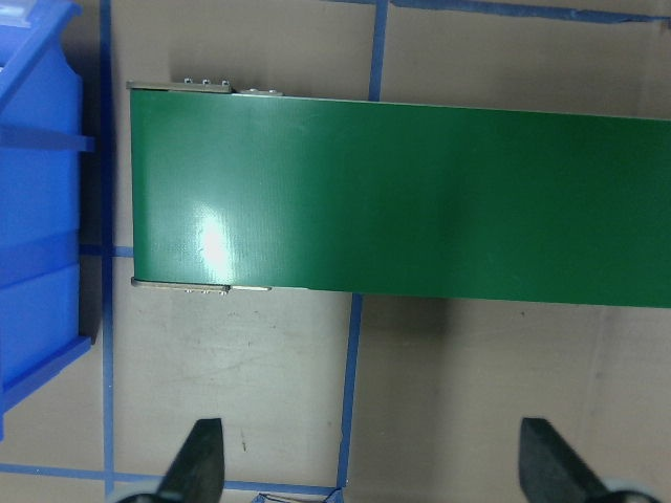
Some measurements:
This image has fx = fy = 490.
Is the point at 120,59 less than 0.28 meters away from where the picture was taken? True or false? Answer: False
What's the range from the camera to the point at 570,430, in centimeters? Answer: 49.2 centimeters
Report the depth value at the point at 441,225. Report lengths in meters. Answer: 0.384 meters
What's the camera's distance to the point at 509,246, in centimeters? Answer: 38.7 centimeters
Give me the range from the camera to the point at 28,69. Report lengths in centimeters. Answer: 33.3 centimeters
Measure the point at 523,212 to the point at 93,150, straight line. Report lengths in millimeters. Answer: 372 millimeters
